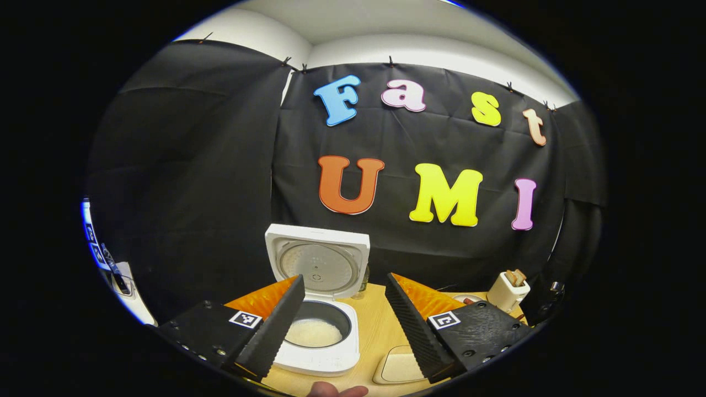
- camera depth of the surface at (325,140): 822 mm
- more distant: the surface at (386,149) or the surface at (206,204): the surface at (386,149)
- farther target (the surface at (365,83), the surface at (209,156)): the surface at (365,83)
- the surface at (251,93) depth from viewpoint: 601 mm
- depth to the surface at (267,161): 796 mm
